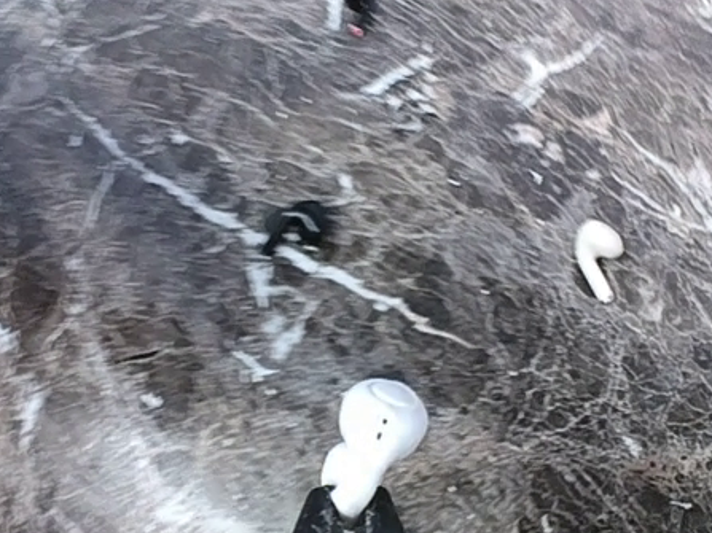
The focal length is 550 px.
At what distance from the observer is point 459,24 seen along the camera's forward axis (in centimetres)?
26.3

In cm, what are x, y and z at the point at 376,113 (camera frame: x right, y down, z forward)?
(1.0, -7.1, 24.6)

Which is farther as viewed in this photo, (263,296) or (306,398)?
(263,296)

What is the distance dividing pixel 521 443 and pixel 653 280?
81 mm

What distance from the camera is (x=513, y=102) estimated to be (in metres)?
0.236

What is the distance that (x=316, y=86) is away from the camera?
0.259m

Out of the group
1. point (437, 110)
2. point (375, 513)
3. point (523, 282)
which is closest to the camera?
point (375, 513)

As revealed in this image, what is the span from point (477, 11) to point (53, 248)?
0.253m

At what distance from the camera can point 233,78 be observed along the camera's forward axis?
27.3 centimetres

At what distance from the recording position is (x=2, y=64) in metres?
0.332

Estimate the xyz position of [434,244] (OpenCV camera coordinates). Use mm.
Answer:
(31, -9, 214)

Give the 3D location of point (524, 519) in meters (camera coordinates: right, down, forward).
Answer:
(0.057, 0.086, 0.165)

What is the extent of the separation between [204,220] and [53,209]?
0.095 meters

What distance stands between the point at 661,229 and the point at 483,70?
0.370 ft

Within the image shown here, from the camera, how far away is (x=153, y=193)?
24.9cm

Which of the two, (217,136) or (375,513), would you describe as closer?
(375,513)

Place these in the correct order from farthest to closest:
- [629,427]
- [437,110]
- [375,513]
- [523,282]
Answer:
[437,110], [523,282], [629,427], [375,513]

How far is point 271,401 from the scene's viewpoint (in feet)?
0.647

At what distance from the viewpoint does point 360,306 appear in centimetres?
20.8

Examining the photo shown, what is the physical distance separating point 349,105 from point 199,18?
5.18 inches

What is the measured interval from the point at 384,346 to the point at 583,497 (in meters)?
0.091

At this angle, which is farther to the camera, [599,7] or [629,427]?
[599,7]

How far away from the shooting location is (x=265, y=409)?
7.73 inches
